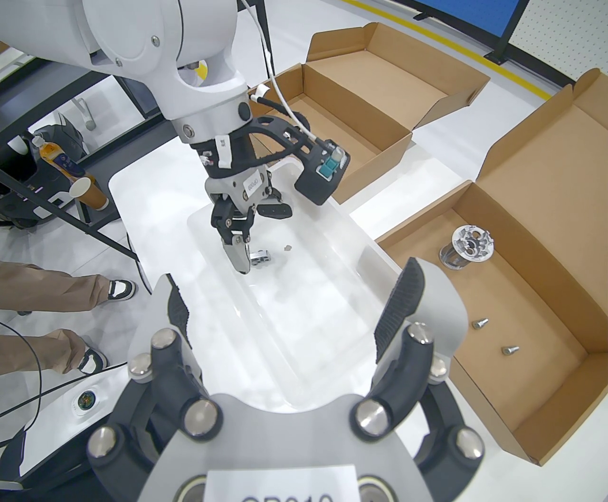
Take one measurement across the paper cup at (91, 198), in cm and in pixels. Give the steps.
True size ≈ 11.8 cm
Endpoints: (75, 182), (102, 209)
Size in the image = √((102 - 75)² + (209 - 182)²) = 38 px
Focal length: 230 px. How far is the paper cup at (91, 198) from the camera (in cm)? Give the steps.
Depth = focal length · true size / size in the image = 230 · 11.8 / 38 = 71.4 cm
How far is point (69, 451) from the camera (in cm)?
49.7
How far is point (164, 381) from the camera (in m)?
0.066
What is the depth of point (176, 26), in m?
0.135
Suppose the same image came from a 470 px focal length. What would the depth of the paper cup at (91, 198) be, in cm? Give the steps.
Depth = focal length · true size / size in the image = 470 · 11.8 / 38 = 145.9 cm
